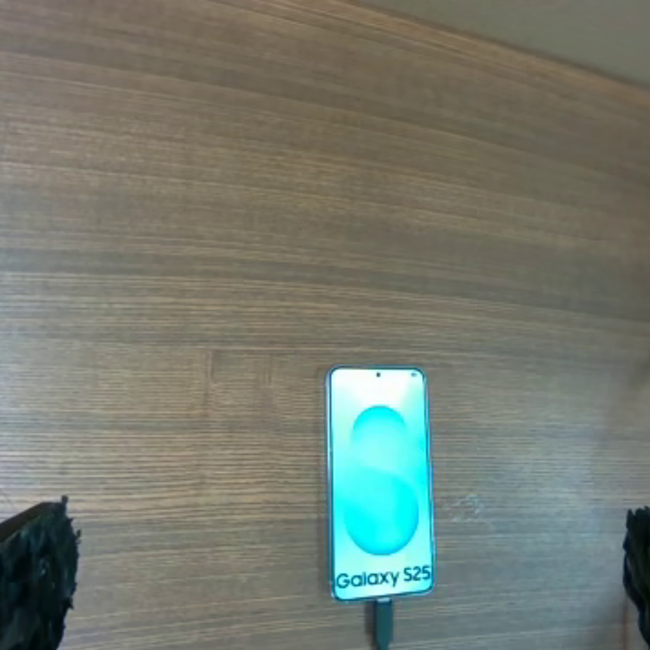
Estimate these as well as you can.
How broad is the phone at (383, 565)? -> I'd say 6.9 centimetres.
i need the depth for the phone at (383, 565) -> I'd estimate 37.2 centimetres.
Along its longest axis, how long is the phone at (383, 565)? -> Roughly 14.4 centimetres.
